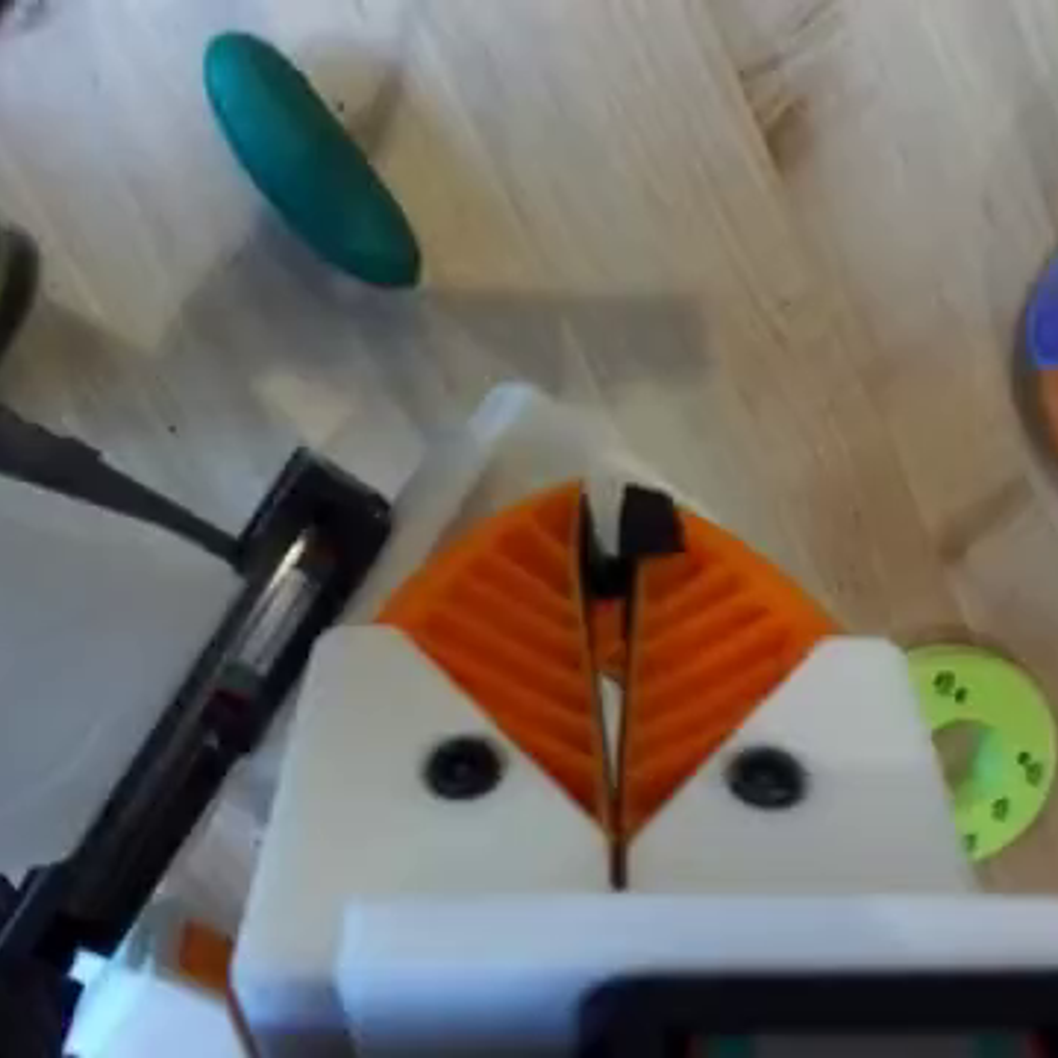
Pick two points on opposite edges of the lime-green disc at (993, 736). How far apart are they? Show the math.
Actual span ≈ 8.1 cm
Endpoints: (965, 644), (1024, 832)
Apparent span = √((1024 - 965)² + (832 - 644)²) = 197 px
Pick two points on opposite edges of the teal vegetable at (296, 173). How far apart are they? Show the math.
Actual span ≈ 3.3 cm
Endpoints: (266, 196), (348, 135)
Apparent span = √((348 - 266)² + (196 - 135)²) = 102 px
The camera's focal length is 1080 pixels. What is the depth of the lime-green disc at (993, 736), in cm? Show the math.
Depth = focal length · actual span / apparent span = 1080 · 8.1 / 197 = 44.4 cm
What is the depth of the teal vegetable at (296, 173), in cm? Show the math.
Depth = focal length · actual span / apparent span = 1080 · 3.3 / 102 = 34.9 cm
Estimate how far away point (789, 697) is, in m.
0.153
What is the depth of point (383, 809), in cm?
12.9
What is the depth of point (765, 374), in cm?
40.1
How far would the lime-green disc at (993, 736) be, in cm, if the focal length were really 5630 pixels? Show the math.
Depth = focal length · actual span / apparent span = 5630 · 8.1 / 197 = 231.5 cm
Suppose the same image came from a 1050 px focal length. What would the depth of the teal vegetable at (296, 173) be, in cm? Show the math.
Depth = focal length · actual span / apparent span = 1050 · 3.3 / 102 = 34.0 cm
